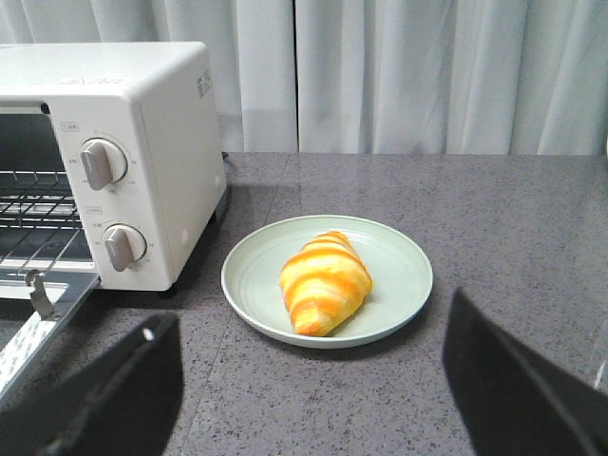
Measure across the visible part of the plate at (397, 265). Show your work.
Real size ≈ 18.8 cm
Edges: (221, 282), (431, 282)
Size in the image = 431 - 221 = 210 px
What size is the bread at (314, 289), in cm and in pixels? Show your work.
Real size ≈ 7.7 cm
Edges: (287, 310), (358, 257)
Size in the image = √((358 - 287)² + (310 - 257)²) = 89 px
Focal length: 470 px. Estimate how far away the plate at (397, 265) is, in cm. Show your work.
Depth = focal length × real size / size in the image = 470 × 18.8 / 210 = 42.1 cm
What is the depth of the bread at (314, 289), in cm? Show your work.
Depth = focal length × real size / size in the image = 470 × 7.7 / 89 = 40.7 cm
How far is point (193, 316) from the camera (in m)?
0.426
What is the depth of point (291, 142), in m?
0.759
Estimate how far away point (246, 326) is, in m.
0.413
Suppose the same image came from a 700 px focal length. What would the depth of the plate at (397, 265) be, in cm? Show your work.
Depth = focal length × real size / size in the image = 700 × 18.8 / 210 = 62.7 cm
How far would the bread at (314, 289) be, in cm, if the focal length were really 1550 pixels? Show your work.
Depth = focal length × real size / size in the image = 1550 × 7.7 / 89 = 134.1 cm
